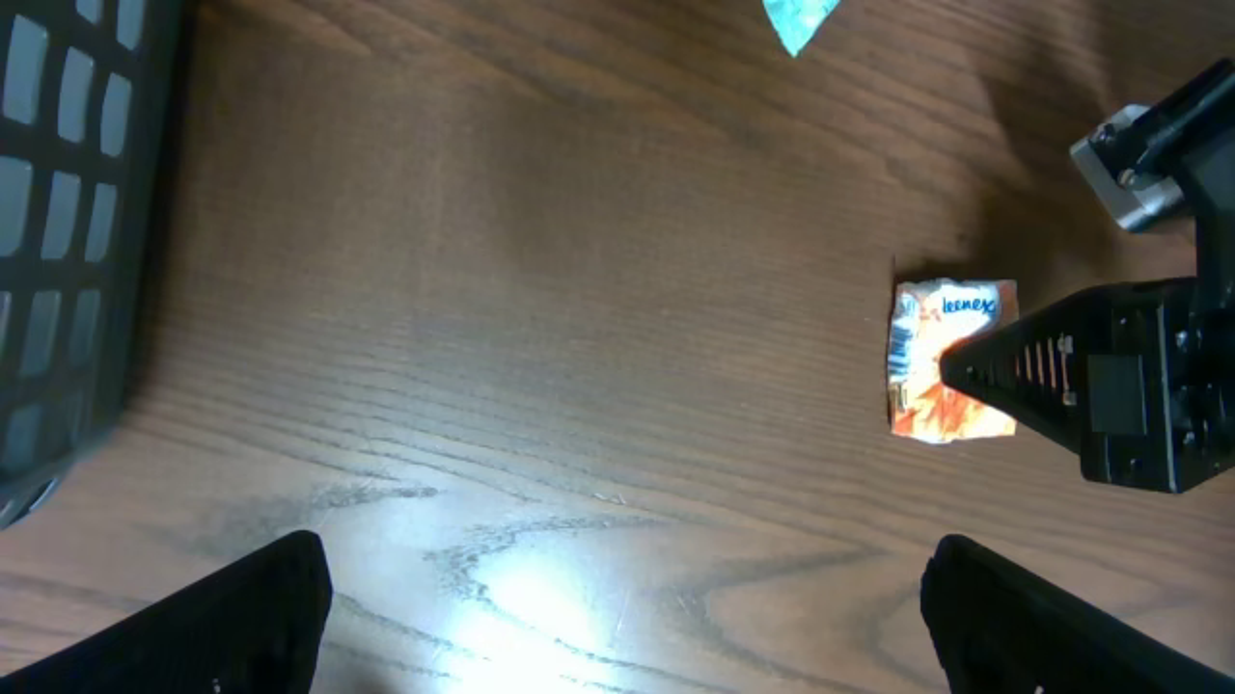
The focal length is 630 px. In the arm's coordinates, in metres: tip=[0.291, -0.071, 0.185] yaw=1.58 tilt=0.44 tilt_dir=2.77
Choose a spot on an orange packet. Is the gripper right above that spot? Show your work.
Orange packet: at (946, 311)
Going straight down, the gripper lands at: (546, 399)
Offset right in the image ≈ 0.188 m
Offset up in the image ≈ 0.042 m
Image right, in the arm's axes = (cos(yaw), sin(yaw)) = (cos(1.58), sin(1.58)) = (-0.009, 1.000)
Image up, in the arm's axes = (-sin(yaw), cos(yaw)) = (-1.000, -0.009)
Move = offset right × image right + offset up × image up = 0.188 × (-0.009, 1.000) + 0.042 × (-1.000, -0.009) = (-0.044, 0.188) m
New position = tip + move = (0.291, -0.071) + (-0.044, 0.188) = (0.247, 0.117) m
Distance to move = √((-0.044)² + 0.188²) = 0.193 m
Lined up (within 0.02 m)? 0.193 ≥ 0.02, so no
